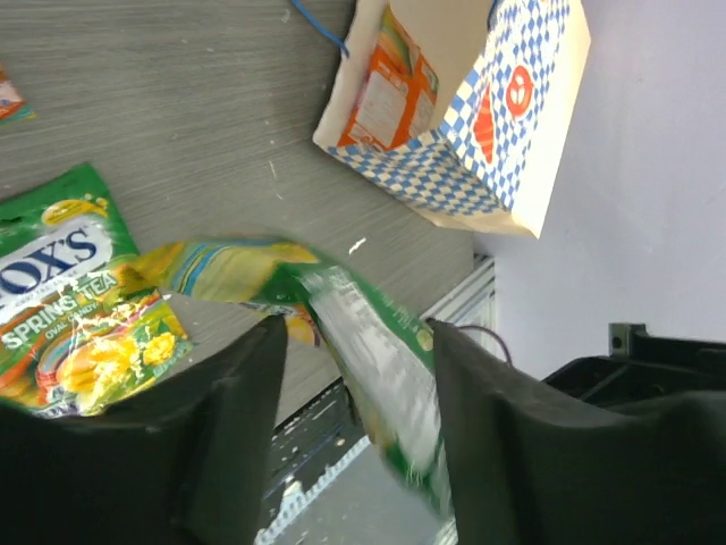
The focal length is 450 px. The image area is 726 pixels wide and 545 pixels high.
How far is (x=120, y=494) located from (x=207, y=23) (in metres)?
0.38

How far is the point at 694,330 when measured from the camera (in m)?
0.65

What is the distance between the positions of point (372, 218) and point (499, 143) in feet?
0.57

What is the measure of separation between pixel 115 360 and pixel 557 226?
0.65 meters

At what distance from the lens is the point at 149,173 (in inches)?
13.27

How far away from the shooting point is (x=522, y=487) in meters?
0.07

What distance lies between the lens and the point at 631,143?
603 millimetres

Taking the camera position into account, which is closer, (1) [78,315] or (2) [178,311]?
(1) [78,315]

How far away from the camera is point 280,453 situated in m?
0.50

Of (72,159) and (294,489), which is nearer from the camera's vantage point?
(72,159)

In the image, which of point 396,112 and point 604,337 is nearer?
point 396,112

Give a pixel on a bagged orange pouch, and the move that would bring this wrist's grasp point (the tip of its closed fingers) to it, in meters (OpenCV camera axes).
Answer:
[391,91], offset (0.033, -0.220, 0.342)

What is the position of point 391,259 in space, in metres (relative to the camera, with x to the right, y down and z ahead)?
(0.037, -0.020, 0.592)

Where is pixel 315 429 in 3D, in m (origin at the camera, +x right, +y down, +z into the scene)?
(-0.058, 0.188, 0.537)

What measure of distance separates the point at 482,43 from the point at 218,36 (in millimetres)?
215

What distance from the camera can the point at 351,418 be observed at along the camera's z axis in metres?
0.58

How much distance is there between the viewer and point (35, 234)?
10.89 inches

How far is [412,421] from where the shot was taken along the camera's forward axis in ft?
0.51
